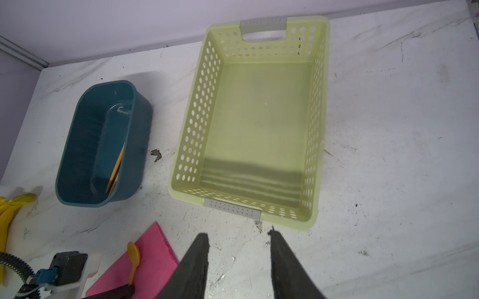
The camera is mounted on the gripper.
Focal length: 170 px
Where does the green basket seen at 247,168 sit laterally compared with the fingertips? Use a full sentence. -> The lateral shift required before the jaws line up with the green basket seen at 247,168 is 2.2 cm right.
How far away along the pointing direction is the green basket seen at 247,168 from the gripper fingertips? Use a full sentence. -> Along the tool axis, the green basket seen at 247,168 sits beyond the tool tip by 19.9 cm.
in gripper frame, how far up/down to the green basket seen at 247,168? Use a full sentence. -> In the gripper's own frame, the vertical correction needed to align with the green basket seen at 247,168 is 9.1 cm down.
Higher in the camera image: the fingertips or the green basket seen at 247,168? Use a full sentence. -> In the camera image, the green basket seen at 247,168 appears higher than the fingertips.
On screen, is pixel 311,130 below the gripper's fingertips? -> No.
